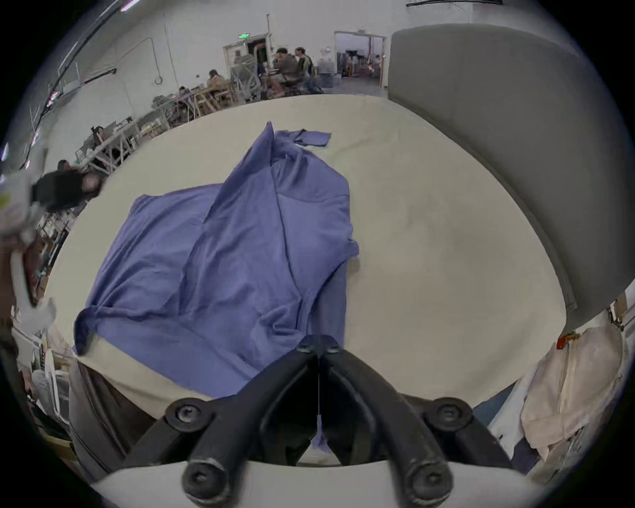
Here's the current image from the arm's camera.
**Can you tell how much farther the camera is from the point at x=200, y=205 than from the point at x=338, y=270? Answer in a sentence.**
It's 9 cm deeper.

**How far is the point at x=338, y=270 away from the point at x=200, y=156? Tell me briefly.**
Somewhere around 56 cm.

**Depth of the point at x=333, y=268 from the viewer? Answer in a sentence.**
The depth is 22 cm.

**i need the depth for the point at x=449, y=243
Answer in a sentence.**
I'd say 23 cm.

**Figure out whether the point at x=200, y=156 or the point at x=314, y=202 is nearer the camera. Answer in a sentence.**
I'd say the point at x=314, y=202.

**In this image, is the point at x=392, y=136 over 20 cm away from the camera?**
Yes.

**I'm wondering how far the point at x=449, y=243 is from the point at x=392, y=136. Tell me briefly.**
About 40 cm, straight-line.

